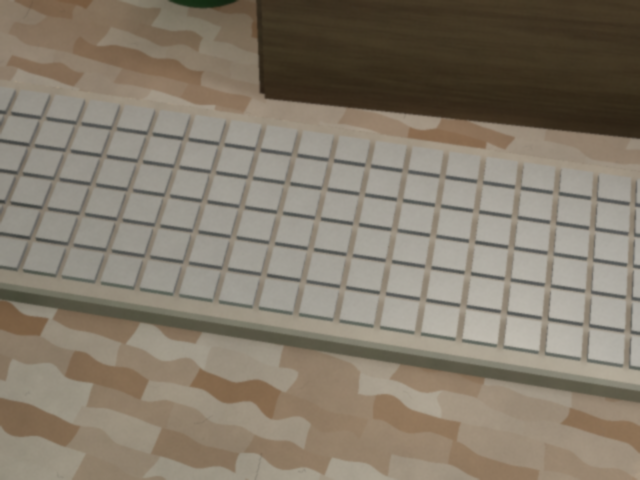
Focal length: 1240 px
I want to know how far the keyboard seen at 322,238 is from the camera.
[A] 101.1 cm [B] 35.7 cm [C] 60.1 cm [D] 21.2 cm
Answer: [C]
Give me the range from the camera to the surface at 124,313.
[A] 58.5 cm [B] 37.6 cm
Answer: [A]
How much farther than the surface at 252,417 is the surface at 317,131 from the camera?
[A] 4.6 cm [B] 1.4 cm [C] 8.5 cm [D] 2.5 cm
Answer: [C]
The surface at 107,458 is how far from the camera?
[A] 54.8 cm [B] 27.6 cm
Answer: [A]
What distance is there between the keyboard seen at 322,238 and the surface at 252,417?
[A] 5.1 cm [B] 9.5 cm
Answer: [B]
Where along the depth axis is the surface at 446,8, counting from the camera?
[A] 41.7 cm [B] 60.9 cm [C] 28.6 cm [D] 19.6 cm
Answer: [B]
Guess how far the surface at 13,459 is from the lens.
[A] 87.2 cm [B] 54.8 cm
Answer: [B]
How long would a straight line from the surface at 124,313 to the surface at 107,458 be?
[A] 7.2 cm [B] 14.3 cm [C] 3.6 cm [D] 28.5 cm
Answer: [A]
